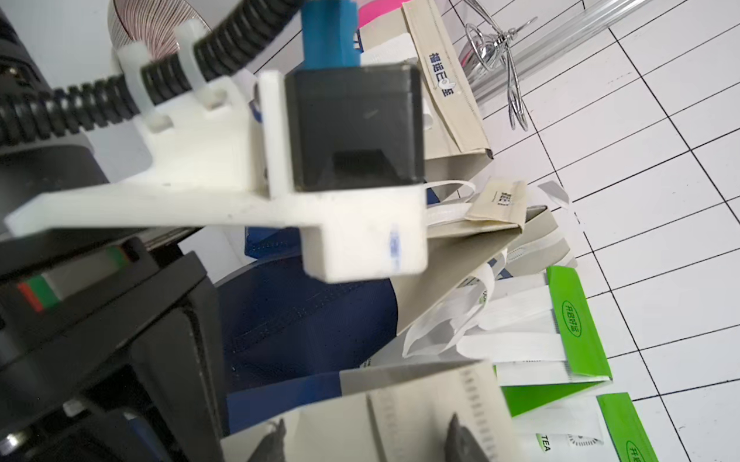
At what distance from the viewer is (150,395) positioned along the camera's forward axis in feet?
0.330

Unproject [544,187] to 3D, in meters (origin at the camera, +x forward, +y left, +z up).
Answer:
(0.645, -0.285, 0.067)

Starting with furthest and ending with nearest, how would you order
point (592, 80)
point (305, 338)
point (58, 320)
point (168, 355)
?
point (592, 80) > point (305, 338) > point (168, 355) > point (58, 320)

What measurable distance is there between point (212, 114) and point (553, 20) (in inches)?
29.67

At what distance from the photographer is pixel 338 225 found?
0.094m

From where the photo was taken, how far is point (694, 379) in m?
0.482

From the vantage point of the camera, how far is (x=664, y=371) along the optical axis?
50.0 cm

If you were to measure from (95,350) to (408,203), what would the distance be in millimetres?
76

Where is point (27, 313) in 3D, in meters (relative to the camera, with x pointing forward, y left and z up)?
(0.076, 0.067, -0.015)

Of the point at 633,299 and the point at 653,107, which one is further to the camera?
the point at 653,107

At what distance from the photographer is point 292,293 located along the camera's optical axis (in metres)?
0.281

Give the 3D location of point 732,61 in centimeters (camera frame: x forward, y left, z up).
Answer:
(55.6, -51.1, 22.4)

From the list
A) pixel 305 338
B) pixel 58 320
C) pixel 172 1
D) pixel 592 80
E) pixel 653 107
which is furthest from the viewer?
pixel 592 80

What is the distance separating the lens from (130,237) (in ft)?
0.354

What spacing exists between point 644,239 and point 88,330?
64.6 centimetres

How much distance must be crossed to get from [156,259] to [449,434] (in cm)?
9.3

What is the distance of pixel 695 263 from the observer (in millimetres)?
513

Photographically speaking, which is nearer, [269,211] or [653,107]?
[269,211]

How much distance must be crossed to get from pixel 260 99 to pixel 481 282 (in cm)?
19.1

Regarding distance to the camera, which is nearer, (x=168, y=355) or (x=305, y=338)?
(x=168, y=355)

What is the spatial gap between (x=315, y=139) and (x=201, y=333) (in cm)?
7.1

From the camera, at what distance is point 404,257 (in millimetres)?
97

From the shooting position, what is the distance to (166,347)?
105mm
